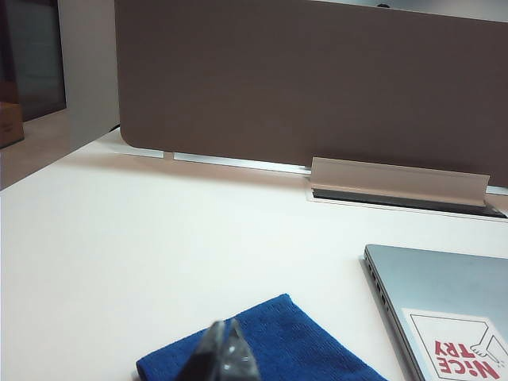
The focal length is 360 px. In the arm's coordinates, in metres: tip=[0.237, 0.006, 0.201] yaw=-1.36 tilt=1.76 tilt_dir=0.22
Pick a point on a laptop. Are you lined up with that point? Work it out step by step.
Laptop: at (452, 310)
Going straight down, the gripper lands: below the picture
Gap right in the picture ≈ 0.222 m
Gap up in the picture ≈ 0.245 m
Picture right, in the arm's axes = (cos(yaw), sin(yaw)) = (cos(-1.36), sin(-1.36)) = (0.209, -0.978)
Picture up, in the arm's axes = (-sin(yaw), cos(yaw)) = (0.978, 0.209)
Move = gap right × picture right + gap up × picture up = 0.222 × (0.209, -0.978) + 0.245 × (0.978, 0.209) = (0.286, -0.166) m
Goal = tip + move = (0.237, 0.006) + (0.286, -0.166) = (0.523, -0.160) m
Distance to move = √(0.286² + (-0.166)²) = 0.331 m
Lined up (within 0.02 m)? 0.331 ≥ 0.02, so no
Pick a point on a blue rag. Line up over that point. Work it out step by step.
Blue rag: at (286, 345)
Going straight down, the gripper lands: below the picture
Gap right in the picture ≈ 0.044 m
Gap up in the picture ≈ 0.181 m
Picture right, in the arm's axes = (cos(yaw), sin(yaw)) = (cos(-1.36), sin(-1.36)) = (0.209, -0.978)
Picture up, in the arm's axes = (-sin(yaw), cos(yaw)) = (0.978, 0.209)
Move = gap right × picture right + gap up × picture up = 0.044 × (0.209, -0.978) + 0.181 × (0.978, 0.209) = (0.186, -0.005) m
Goal = tip + move = (0.237, 0.006) + (0.186, -0.005) = (0.423, 0.001) m
Distance to move = √(0.186² + (-0.005)²) = 0.186 m
Lined up before the move (within 0.02 m)? 0.186 ≥ 0.02, so no
